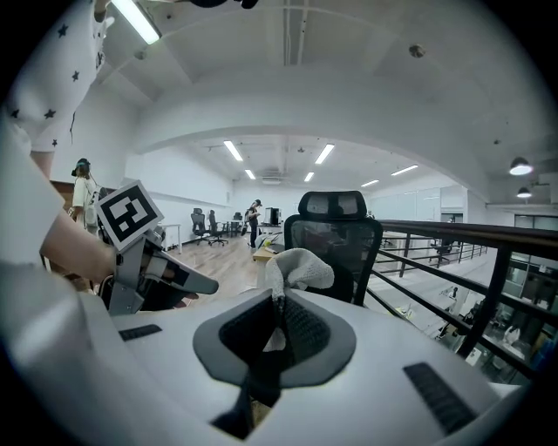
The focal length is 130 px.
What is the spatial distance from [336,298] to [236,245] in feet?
13.615

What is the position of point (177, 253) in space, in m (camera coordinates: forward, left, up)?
(2.810, 2.660, -0.709)

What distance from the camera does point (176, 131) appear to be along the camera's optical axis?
1.376 m

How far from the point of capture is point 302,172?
5089 millimetres

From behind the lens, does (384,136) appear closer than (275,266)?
No

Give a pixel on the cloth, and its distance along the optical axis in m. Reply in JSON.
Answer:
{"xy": [300, 268], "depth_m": 0.119}

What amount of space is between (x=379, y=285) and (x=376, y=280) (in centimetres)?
12.4

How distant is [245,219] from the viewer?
4057mm

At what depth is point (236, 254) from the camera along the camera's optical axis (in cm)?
323.0

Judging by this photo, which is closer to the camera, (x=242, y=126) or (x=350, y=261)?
(x=350, y=261)

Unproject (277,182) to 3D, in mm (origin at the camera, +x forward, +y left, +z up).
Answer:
(5254, 146, 1777)

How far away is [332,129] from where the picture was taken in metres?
1.418

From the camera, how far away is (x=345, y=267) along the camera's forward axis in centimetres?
58.2

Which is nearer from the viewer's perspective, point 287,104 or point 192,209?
point 287,104

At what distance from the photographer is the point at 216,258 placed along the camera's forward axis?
2.842 meters

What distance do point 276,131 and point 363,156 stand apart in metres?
3.382

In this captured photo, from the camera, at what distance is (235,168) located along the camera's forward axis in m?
5.083

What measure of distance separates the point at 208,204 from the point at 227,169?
1665 mm
